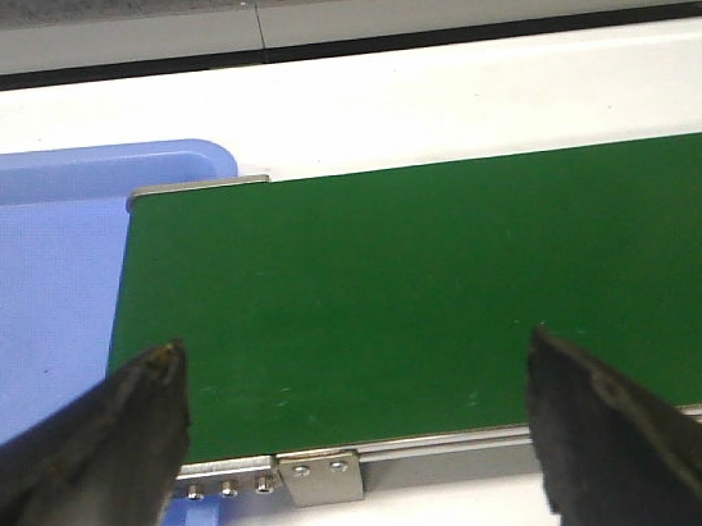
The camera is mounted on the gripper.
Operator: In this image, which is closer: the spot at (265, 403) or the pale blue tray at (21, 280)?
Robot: spot at (265, 403)
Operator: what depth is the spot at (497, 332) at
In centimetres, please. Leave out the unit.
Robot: 28.3
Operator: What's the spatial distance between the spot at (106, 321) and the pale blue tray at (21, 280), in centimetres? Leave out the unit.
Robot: 6.8
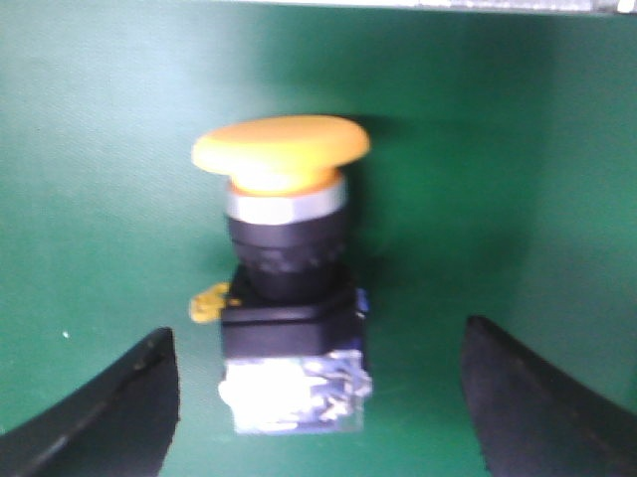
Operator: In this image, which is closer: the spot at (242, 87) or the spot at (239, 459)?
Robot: spot at (242, 87)
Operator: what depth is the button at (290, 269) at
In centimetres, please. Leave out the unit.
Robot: 11.9
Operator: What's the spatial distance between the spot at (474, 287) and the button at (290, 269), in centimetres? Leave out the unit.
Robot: 6.0
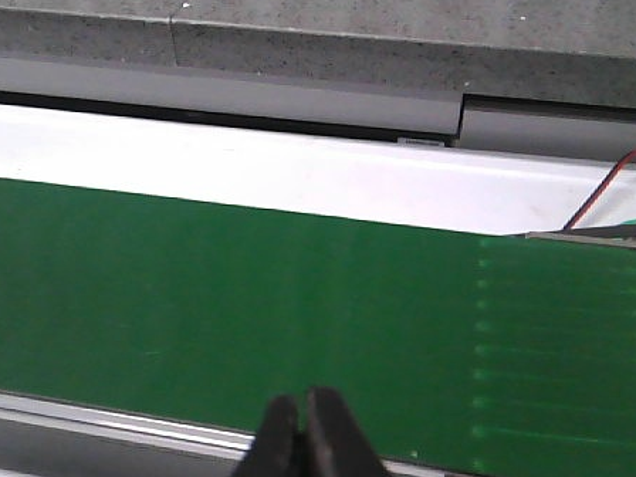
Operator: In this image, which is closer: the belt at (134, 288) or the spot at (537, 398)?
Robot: spot at (537, 398)
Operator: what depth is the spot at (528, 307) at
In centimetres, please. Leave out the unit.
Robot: 34.9
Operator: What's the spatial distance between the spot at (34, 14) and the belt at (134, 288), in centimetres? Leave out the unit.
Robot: 30.9
